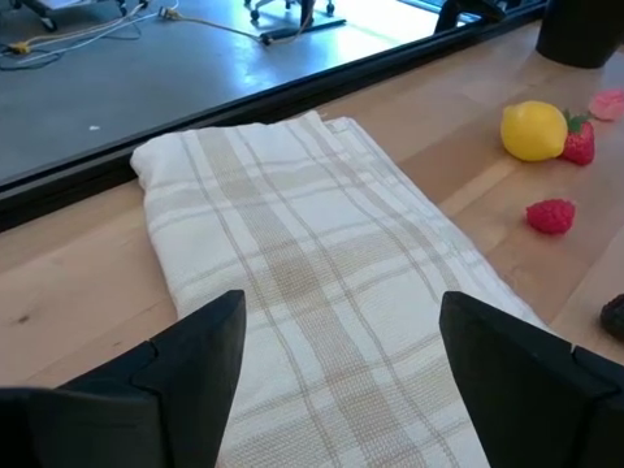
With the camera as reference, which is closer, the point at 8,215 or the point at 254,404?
the point at 254,404

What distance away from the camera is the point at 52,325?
0.662 feet

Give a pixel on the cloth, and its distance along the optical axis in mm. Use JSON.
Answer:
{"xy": [310, 274], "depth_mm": 220}

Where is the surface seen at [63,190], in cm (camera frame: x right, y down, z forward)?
(-15.8, -2.8, 26.1)

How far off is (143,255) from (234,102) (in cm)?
15.8

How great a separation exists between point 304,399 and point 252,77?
2285 millimetres

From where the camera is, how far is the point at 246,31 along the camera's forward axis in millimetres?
2750

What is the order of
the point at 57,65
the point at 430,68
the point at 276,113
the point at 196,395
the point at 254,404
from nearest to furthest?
the point at 196,395, the point at 254,404, the point at 276,113, the point at 430,68, the point at 57,65

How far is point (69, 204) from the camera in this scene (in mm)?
266

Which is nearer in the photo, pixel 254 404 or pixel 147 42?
pixel 254 404

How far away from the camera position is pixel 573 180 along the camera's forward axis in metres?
0.335

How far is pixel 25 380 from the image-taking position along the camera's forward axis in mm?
181

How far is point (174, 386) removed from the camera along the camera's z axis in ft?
0.214

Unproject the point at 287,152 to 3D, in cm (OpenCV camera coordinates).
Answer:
(-1.7, -5.6, 29.1)

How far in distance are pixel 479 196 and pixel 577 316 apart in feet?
0.346

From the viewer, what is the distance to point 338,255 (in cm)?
22.9

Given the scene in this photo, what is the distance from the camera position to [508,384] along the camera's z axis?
0.249 feet

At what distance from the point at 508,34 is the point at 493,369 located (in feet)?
2.014
